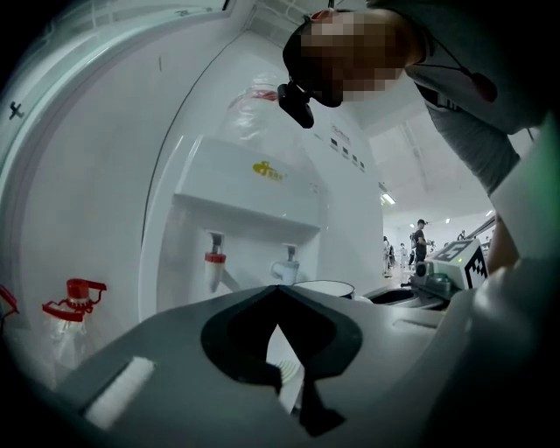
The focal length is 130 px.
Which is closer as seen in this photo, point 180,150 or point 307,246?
point 180,150

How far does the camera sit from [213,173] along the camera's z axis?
0.163 meters

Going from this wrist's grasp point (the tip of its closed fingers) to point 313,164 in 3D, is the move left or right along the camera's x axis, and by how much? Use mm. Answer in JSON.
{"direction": "right", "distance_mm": 182}

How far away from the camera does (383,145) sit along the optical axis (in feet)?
7.563

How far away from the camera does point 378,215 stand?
3.732ft

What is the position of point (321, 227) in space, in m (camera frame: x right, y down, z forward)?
(0.084, 0.010, 0.256)

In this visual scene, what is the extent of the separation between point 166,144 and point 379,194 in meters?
1.729

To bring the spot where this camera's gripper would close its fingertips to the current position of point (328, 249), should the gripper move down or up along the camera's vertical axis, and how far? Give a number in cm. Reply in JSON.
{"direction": "down", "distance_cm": 8.7}

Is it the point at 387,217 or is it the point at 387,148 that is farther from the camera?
the point at 387,217

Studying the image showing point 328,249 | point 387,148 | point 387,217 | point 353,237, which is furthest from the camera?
point 387,217

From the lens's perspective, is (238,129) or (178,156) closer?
(178,156)

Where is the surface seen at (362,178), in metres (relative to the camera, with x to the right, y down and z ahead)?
(0.747, -0.397, 1.036)

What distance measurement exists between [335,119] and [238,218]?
52.46 inches

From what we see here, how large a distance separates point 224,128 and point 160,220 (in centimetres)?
25.1

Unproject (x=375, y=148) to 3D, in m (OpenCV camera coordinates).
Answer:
(2.278, -1.771, 2.460)

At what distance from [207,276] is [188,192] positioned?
108 mm

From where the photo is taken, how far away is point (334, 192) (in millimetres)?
753

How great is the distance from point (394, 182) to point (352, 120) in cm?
376.0

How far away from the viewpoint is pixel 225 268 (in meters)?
0.190

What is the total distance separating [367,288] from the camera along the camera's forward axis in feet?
2.925

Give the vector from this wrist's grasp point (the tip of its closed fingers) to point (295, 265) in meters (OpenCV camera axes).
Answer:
(0.016, 0.011, 0.083)

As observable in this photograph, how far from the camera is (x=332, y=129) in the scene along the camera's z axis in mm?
887

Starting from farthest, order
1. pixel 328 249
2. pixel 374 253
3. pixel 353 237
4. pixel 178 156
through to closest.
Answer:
pixel 374 253
pixel 353 237
pixel 328 249
pixel 178 156

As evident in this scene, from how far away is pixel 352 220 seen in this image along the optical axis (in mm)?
833

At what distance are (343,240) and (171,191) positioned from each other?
817 millimetres

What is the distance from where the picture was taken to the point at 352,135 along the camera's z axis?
1.097 meters

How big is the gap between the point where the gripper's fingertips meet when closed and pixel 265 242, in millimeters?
125
